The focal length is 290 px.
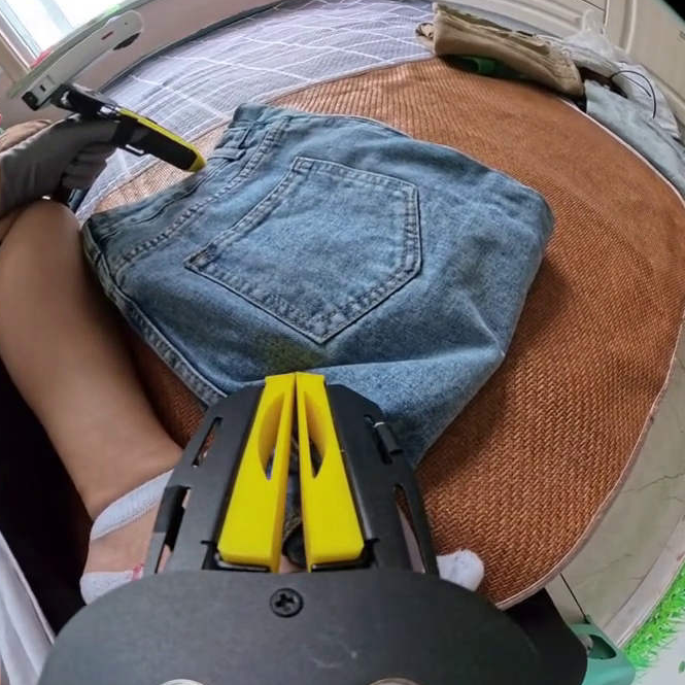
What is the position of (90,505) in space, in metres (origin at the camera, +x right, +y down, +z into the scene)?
(-0.159, 0.098, 0.118)

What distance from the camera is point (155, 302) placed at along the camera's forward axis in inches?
7.28

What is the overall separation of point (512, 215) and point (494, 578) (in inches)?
9.39

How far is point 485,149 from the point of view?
0.943ft

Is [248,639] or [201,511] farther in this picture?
[201,511]

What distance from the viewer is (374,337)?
0.172m

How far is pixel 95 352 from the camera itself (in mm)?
168

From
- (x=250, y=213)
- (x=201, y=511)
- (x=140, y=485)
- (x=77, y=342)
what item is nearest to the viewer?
(x=201, y=511)

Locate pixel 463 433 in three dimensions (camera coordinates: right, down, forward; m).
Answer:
(0.075, 0.053, 0.164)

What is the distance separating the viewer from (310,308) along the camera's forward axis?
0.600 ft

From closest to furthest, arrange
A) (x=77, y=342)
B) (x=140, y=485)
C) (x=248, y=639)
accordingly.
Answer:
1. (x=248, y=639)
2. (x=140, y=485)
3. (x=77, y=342)

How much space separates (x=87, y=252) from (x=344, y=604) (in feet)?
1.026

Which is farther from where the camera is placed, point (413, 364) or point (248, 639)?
point (413, 364)

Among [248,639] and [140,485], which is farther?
[140,485]

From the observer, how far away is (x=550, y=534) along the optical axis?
13.1cm

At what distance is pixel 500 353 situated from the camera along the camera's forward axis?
167mm

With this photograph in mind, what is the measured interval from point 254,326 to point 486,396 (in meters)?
0.155

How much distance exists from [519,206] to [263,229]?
0.194 meters

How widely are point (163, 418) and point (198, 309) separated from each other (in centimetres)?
8.4

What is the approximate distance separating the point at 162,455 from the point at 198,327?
89 mm

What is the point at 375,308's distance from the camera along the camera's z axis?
17.6 cm

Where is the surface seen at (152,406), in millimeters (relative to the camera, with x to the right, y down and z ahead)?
(-142, 45, 183)

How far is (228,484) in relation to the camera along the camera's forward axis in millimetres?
66
